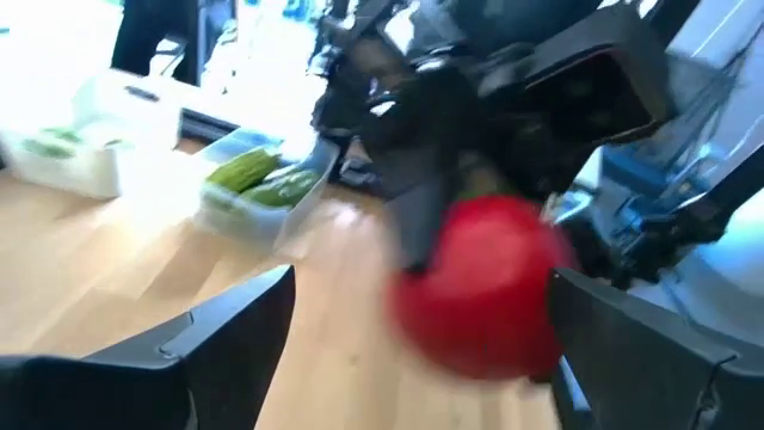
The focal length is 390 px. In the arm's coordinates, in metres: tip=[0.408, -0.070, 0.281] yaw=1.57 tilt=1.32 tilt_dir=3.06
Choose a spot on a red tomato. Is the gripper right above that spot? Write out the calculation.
Red tomato: pixel (468, 306)
Spot straight below the gripper: below the image
Offset right in the image ≈ 0.019 m
Offset up in the image ≈ 0.005 m
Image right, in the arm's axes = (cos(yaw), sin(yaw)) = (cos(1.57), sin(1.57)) = (0.001, 1.000)
Image up, in the arm's axes = (-sin(yaw), cos(yaw)) = (-1.000, 0.001)
Move = offset right * image right + offset up * image up = 0.019 * (0.001, 1.000) + 0.005 * (-1.000, 0.001) = (-0.005, 0.019) m
Goal = tip + move = (0.408, -0.070) + (-0.005, 0.019) = (0.403, -0.051) m
Distance to move = sqrt((-0.005)^2 + 0.019^2) = 0.01965 m
Lined up (within 0.02 m)? 0.01965 < 0.02, so yes
